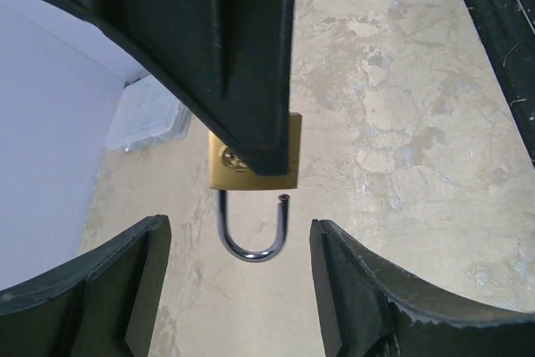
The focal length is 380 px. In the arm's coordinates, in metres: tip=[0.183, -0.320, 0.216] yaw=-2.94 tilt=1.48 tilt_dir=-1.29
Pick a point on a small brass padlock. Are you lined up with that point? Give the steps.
Small brass padlock: at (230, 175)
Going straight down, the gripper lands at: (434, 316)
Error right in the picture ≈ 0.004 m
Error up in the picture ≈ 0.018 m
Picture right, in the arm's axes = (cos(yaw), sin(yaw)) = (cos(-2.94), sin(-2.94)) = (-0.980, -0.200)
Picture up, in the arm's axes = (-sin(yaw), cos(yaw)) = (0.200, -0.980)
Move = error right · picture right + error up · picture up = 0.004 · (-0.980, -0.200) + 0.018 · (0.200, -0.980) = (0.000, -0.018) m
New position = tip + move = (0.183, -0.320) + (0.000, -0.018) = (0.183, -0.338) m
Distance to move = √(0.000² + (-0.018)²) = 0.018 m
Lined up (within 0.02 m)? 0.018 < 0.02, so yes
